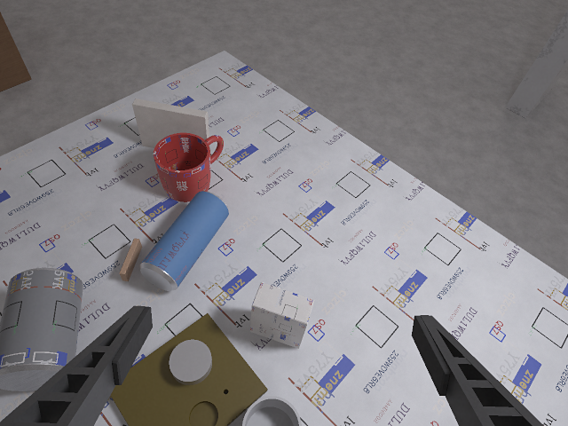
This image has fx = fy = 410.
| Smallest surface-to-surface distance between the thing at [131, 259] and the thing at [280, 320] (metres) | 0.17 |
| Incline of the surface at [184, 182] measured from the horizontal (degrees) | 88 |
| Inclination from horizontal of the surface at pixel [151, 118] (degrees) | 90 |
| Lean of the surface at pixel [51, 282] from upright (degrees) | 61 |
